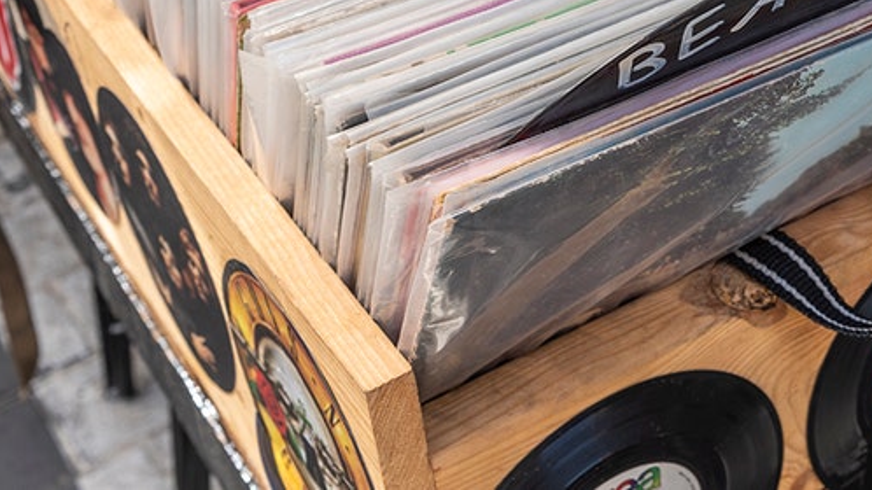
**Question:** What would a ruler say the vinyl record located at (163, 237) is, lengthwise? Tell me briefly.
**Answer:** 0.162m end to end.

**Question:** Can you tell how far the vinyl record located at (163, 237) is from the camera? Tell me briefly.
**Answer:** Somewhere near 1.088m.

